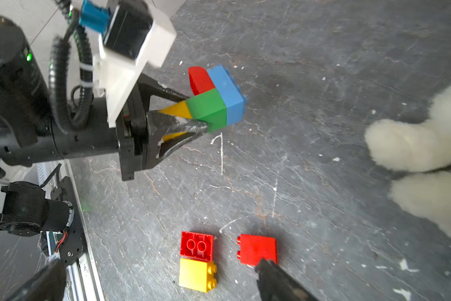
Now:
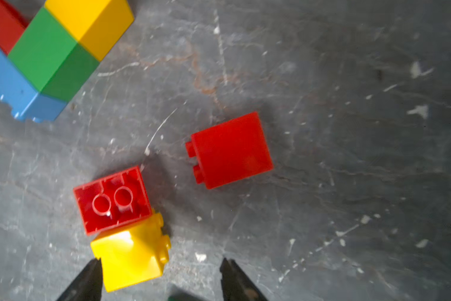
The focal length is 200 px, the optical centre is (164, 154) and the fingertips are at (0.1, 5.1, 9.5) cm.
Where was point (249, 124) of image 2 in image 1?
[270, 242]
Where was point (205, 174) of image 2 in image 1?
[243, 258]
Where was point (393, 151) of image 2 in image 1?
out of view
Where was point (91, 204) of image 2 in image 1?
[186, 242]
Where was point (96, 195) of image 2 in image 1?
[190, 239]
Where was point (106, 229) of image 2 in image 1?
[189, 257]
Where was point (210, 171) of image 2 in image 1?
[248, 258]
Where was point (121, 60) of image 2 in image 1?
[223, 183]
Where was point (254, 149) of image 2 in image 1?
[273, 259]
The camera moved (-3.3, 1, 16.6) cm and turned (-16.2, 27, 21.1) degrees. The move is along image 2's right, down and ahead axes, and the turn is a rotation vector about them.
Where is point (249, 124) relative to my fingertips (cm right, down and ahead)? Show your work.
Same point in image 1: (270, 242)
Lens distortion: small
With the camera's turn undone = (270, 242) rotated by (16.2, -27, -21.1) degrees = (176, 154)
Parallax in x = 176 - 249 = -73 px
Pixels from centre = 176 - 164 = 12 px
Depth = (focal length * move right - pixels from centre * move ahead) / parallax = (200 * (-3.3) - 12 * 16.6) / (-73) = (-660 - 199.2) / (-73) = -859.2 / (-73) = 11.8 cm
Right of the camera = (x - centre x) * depth / focal length = (249 - 164) * 11.8 / 200 = 5.0 cm
Down from the camera = (y - centre y) * depth / focal length = (124 - 154) * 11.8 / 200 = -1.8 cm
Offset = (right, down, depth) - fingertips = (5.0, -1.8, 11.8) - (0.1, 5.1, 9.5) = (4.9, -6.9, 2.3) cm
Between the fingers? no
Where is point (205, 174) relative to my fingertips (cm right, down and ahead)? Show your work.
Same point in image 1: (243, 258)
Lens distortion: small, but non-square pixels can throw off triangulation
Depth ≈ 11.5 cm
Right of the camera = (x - centre x) * depth / focal length = (205 - 164) * 11.5 / 200 = 2.4 cm
Down from the camera = (y - centre y) * depth / focal length = (174 - 154) * 11.5 / 200 = 1.1 cm
Offset = (right, down, depth) - fingertips = (2.4, 1.1, 11.5) - (0.1, 5.1, 9.5) = (2.3, -4.0, 2.0) cm
Between the fingers? no
